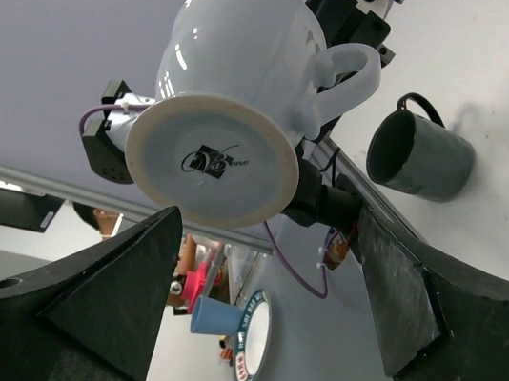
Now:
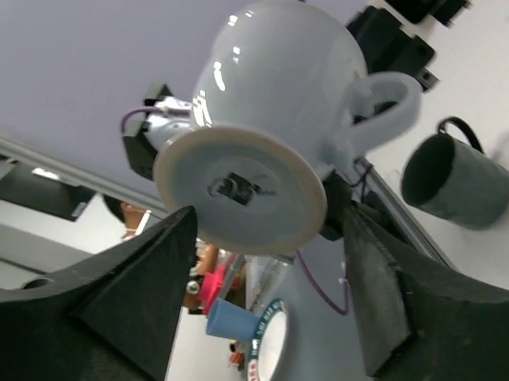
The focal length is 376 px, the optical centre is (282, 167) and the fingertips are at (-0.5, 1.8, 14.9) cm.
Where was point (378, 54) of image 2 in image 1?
[336, 31]
